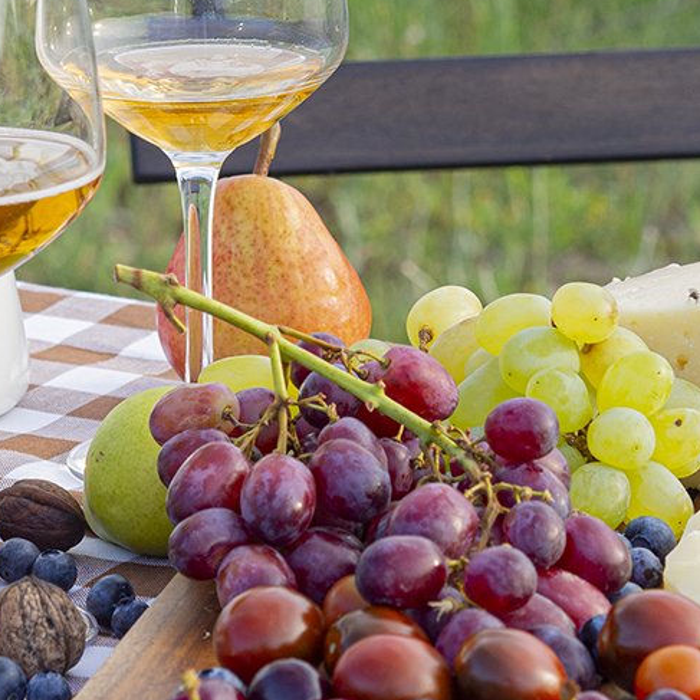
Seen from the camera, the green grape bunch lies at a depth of 904 mm.
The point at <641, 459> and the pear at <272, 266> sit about 187 mm from each other.
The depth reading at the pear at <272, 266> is 1057 mm.
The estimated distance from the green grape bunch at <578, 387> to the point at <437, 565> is 121 mm.
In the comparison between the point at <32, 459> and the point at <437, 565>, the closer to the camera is the point at <437, 565>.
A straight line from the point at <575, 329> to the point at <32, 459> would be 199 mm long.
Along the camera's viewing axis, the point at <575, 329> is 923 mm out.
